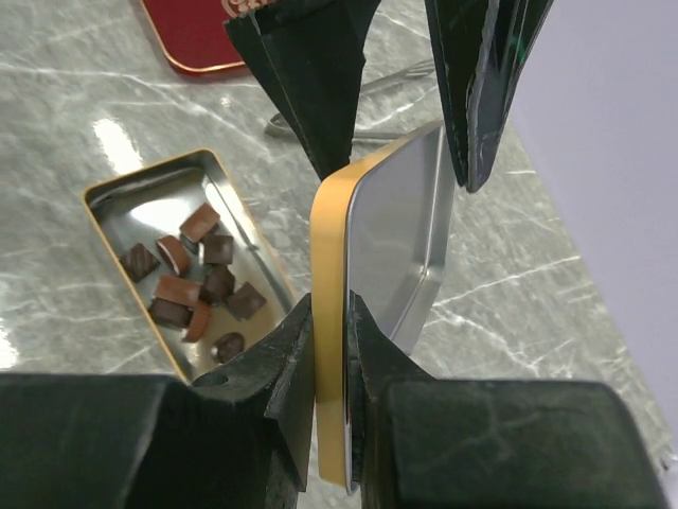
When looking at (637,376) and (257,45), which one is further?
(637,376)

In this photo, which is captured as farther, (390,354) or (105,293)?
(105,293)

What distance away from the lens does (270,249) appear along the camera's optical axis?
42.9cm

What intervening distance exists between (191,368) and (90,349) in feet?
0.27

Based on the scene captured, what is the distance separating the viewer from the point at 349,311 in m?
0.12

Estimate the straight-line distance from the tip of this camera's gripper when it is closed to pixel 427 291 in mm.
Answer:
134

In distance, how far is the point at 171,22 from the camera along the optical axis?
16.95 inches

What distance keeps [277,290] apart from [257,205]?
91mm

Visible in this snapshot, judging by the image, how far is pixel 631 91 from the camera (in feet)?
1.67

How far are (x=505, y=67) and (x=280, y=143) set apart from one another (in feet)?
1.16

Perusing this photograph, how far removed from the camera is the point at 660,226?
0.55m

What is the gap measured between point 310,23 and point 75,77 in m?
0.32

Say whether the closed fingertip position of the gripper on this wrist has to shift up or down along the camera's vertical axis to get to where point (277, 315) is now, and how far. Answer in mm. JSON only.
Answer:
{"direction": "down", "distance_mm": 44}

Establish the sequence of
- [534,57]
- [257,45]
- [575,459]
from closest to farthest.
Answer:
[575,459] → [257,45] → [534,57]

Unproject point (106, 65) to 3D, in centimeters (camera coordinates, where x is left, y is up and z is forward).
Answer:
(23.1, 18.0, 39.6)

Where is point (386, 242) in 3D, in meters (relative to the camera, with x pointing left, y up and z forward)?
(-0.018, 0.005, 0.187)

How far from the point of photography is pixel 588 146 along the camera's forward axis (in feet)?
1.89

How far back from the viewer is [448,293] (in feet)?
1.70

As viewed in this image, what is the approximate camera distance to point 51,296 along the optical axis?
33.7cm

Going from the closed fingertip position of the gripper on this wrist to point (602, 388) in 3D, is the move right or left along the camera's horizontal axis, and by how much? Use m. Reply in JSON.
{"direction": "right", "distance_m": 0.026}

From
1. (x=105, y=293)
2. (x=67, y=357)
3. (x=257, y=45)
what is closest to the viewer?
(x=257, y=45)

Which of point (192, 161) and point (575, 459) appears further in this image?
point (192, 161)

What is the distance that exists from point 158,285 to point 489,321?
0.40 m

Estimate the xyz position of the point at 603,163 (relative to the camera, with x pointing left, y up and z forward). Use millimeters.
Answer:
(-354, 122, 569)

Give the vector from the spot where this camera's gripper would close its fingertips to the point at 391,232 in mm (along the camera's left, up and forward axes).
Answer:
(-26, 27, 43)

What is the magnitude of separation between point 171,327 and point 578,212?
0.58 metres

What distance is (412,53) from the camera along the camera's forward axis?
58.2 cm
